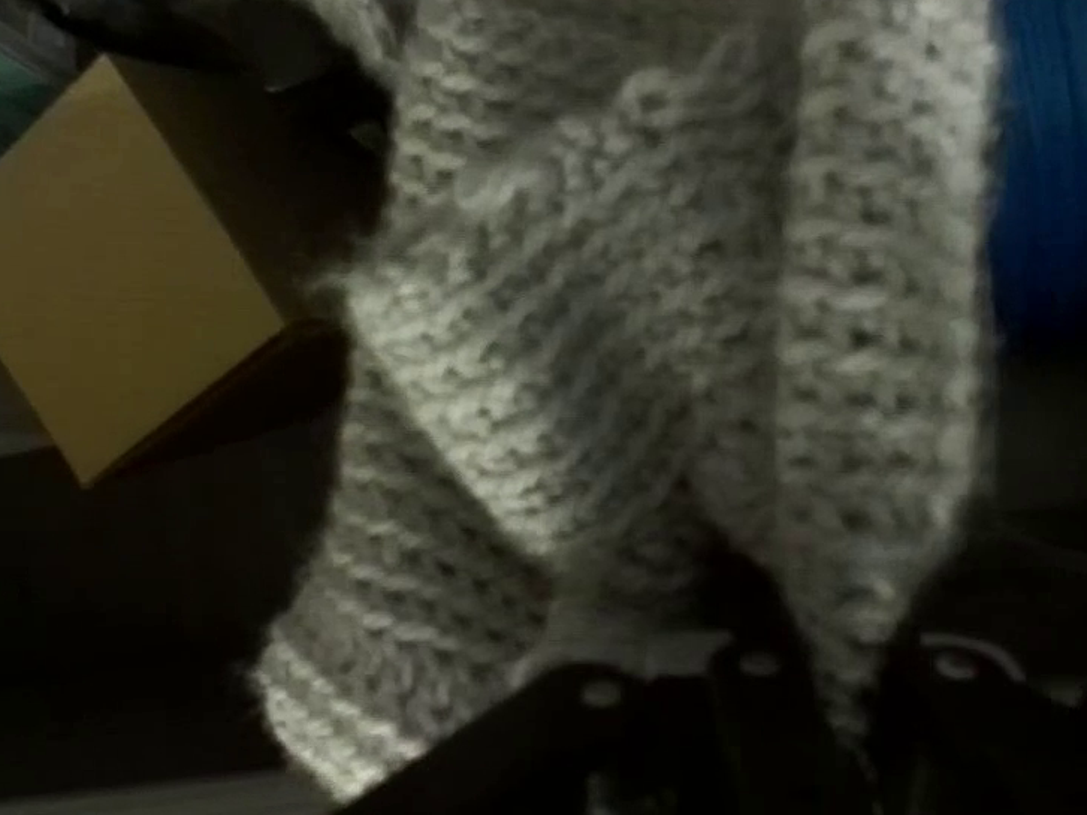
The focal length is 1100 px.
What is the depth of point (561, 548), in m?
0.154
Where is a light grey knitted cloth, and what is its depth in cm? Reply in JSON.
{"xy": [666, 287], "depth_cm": 14.5}
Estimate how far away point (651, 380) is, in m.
0.148
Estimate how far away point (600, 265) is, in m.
0.146
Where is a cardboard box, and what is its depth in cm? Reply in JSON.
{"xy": [141, 245], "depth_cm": 34.1}
